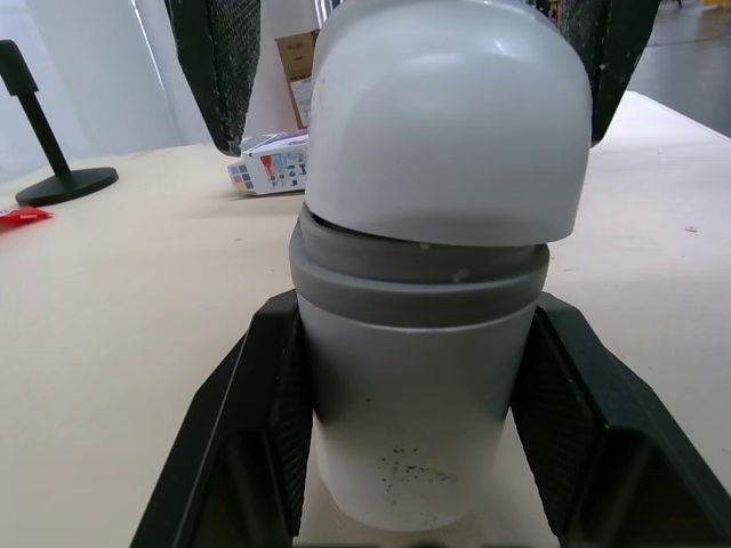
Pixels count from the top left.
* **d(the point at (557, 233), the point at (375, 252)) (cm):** 2.6
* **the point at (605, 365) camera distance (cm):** 6.5
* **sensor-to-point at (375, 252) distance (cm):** 6.1
